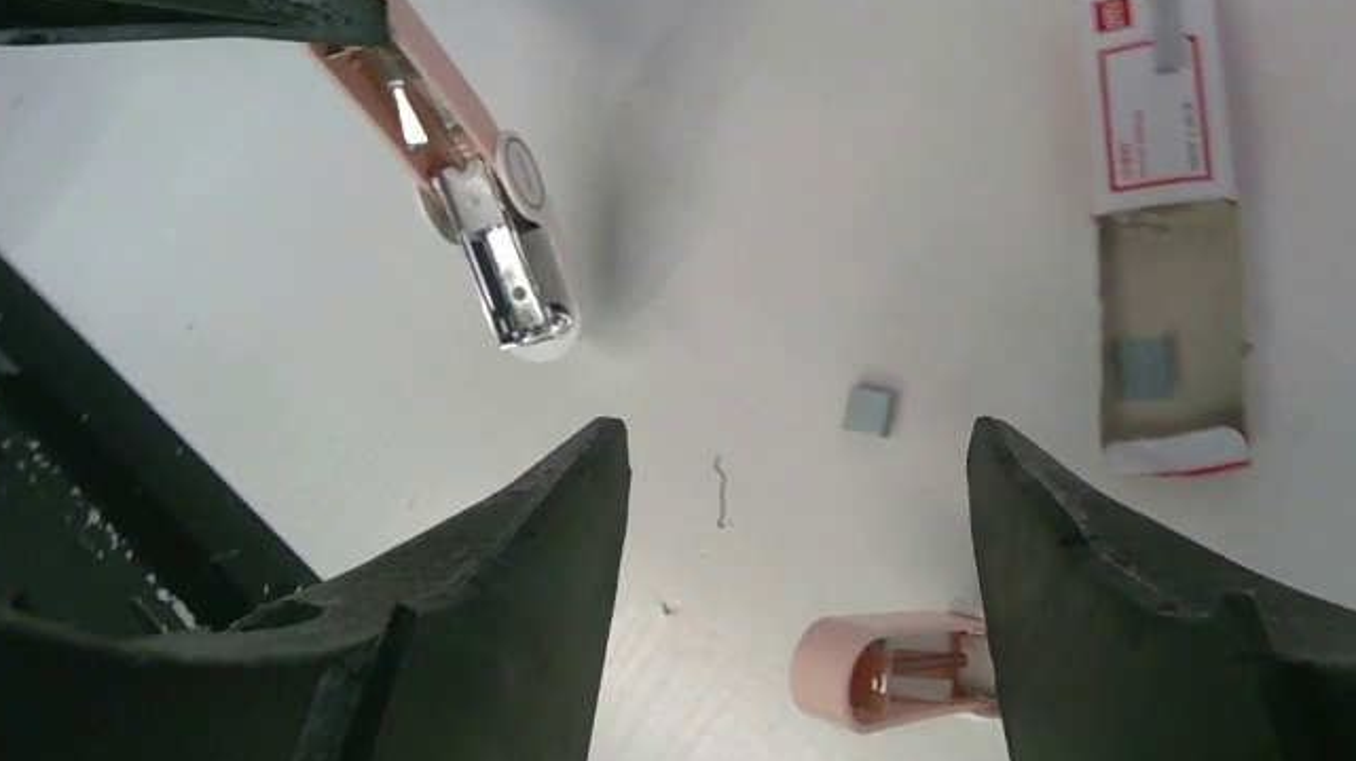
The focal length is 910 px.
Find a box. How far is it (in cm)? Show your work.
Pixel: (1160, 130)
Edge pixels: (1097, 224), (1237, 218)
Size in the image = √((1237 - 1097)² + (224 - 218)²) = 140 px
Real size ≈ 3.6 cm
Depth = focal length · real size / size in the image = 910 · 3.6 / 140 = 23.4 cm
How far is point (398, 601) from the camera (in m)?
0.076
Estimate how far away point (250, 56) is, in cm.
34.9
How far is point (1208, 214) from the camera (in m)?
0.248
